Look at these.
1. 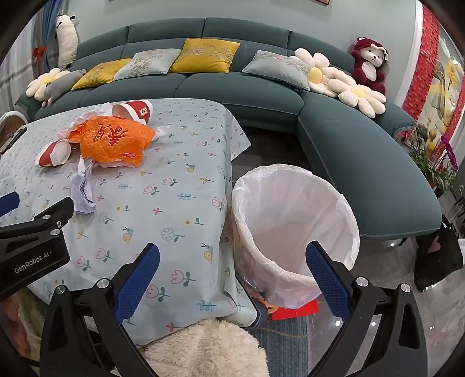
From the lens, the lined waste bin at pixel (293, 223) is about 17.5 inches away.
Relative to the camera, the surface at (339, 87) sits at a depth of 39.2 inches.
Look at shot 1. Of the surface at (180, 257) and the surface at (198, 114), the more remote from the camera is the surface at (198, 114).
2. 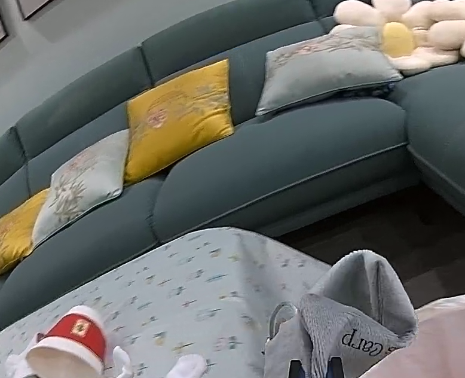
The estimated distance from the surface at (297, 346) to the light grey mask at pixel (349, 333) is 0.7 inches.
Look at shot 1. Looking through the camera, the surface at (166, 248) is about 6.9 inches away.
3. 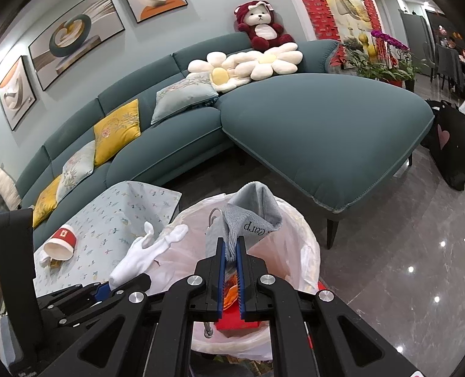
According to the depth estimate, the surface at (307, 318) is 2.4 inches from the camera.
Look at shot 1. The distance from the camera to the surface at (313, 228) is 15.8 inches.
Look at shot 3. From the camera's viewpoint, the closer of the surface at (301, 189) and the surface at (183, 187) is the surface at (301, 189).
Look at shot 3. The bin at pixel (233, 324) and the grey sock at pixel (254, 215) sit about 11.0 inches from each other.
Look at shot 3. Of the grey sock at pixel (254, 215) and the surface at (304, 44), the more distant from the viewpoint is the surface at (304, 44).
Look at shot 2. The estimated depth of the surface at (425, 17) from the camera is 46.2 inches.
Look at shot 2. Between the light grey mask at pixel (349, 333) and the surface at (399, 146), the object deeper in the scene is the surface at (399, 146).
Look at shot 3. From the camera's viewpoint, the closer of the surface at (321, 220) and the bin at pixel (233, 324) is the bin at pixel (233, 324).
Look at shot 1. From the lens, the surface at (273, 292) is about 10.2 inches away.
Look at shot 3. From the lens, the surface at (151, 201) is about 19.5 inches away.
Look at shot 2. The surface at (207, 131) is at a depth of 44.7 inches.
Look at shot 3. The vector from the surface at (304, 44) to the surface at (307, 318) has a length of 60.3 inches.
